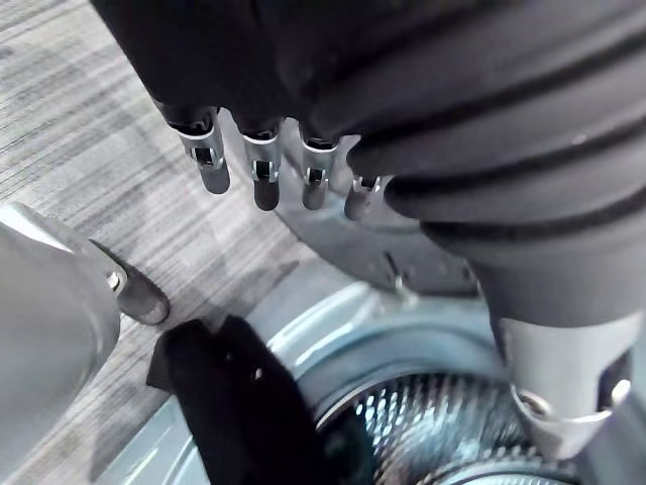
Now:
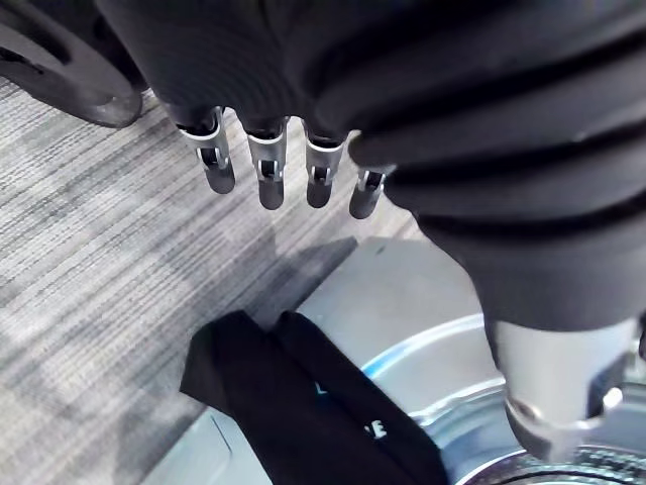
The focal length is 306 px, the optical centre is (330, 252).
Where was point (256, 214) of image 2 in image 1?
[208, 245]
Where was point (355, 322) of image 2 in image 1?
[267, 307]
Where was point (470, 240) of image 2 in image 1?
on the gripper
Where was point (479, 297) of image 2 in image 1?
on the gripper
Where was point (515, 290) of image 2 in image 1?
on the gripper
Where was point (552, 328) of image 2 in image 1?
on the gripper
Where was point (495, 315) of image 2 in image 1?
on the gripper
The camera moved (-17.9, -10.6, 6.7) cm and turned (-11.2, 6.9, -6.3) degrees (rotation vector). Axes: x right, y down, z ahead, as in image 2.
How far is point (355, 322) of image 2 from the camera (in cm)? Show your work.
Same point in image 1: (267, 307)
Lens distortion: small
With the camera's turn undone = (267, 307) rotated by (11.2, -6.9, 6.3) degrees = (226, 238)
Shift in x = 226 - 355 = -129 px
Pixels from centre = 226 - 330 = -104 px
Depth = (focal length × move right - pixels from centre × move ahead) / shift = (306 × (-17.9) - (-104) × 6.7) / (-129) = (-5477.4 - (-696.8)) / (-129) = -4780.6 / (-129) = 37.1 cm
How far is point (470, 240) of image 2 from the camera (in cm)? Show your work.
Same point in image 1: it moves with the camera, so can't triangulate
Depth by eye ≈ 6.7 cm
